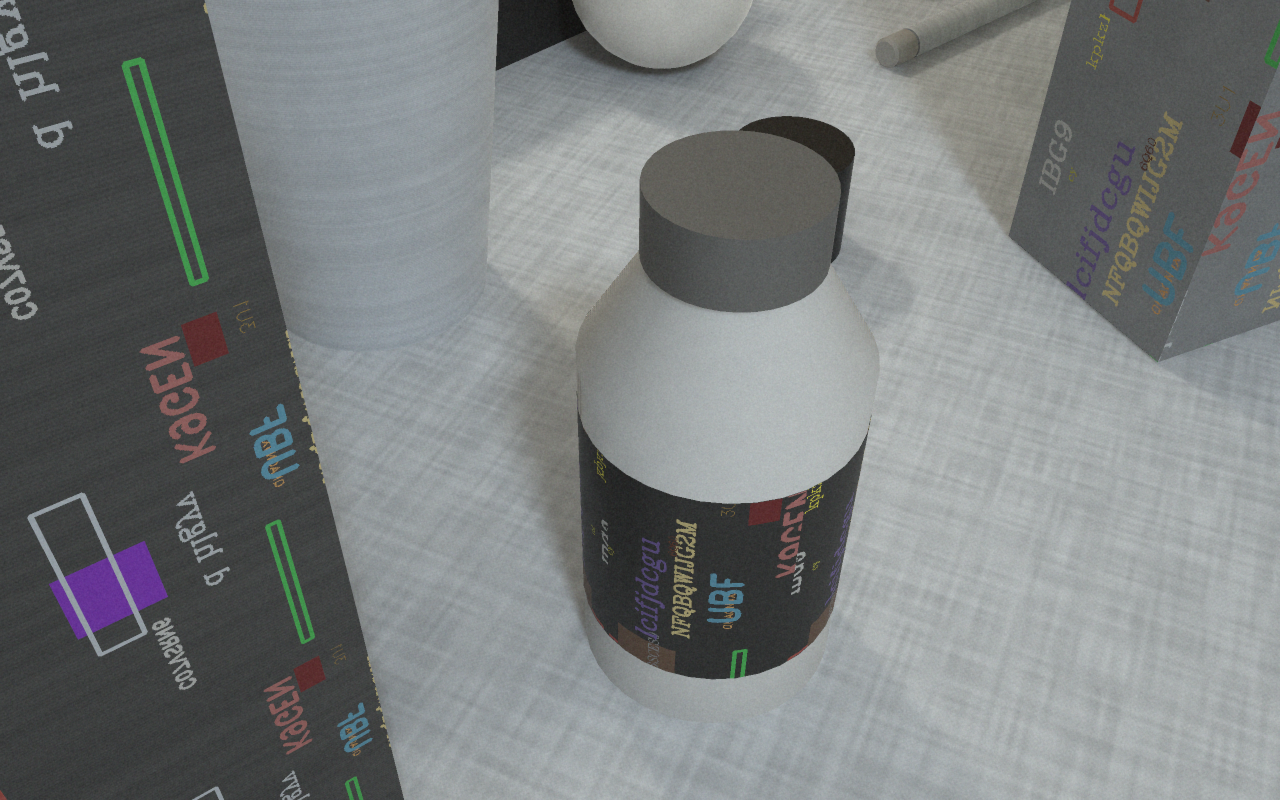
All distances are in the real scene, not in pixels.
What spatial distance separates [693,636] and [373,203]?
130mm

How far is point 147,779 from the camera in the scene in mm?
161

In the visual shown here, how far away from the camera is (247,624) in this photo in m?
0.156

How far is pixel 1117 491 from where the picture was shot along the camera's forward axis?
277mm

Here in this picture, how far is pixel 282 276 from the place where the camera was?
297mm

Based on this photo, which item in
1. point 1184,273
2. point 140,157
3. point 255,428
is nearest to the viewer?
point 140,157

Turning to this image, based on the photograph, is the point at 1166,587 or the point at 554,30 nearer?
the point at 1166,587

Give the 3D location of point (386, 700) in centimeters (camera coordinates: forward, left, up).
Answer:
(23.4, 5.0, -5.9)

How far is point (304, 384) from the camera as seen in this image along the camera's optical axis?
0.989ft

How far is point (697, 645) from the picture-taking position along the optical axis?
0.701 feet

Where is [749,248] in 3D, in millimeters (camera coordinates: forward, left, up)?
(167, -15, 21)

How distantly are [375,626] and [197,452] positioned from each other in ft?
0.390

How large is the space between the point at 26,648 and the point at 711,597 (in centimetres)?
10.7

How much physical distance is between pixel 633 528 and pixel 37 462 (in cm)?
9.9

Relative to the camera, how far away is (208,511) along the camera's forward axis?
0.141 m

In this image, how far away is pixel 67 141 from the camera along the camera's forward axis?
10.7 centimetres

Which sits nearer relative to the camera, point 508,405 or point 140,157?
point 140,157

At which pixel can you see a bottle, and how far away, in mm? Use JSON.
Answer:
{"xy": [721, 431], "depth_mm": 180}
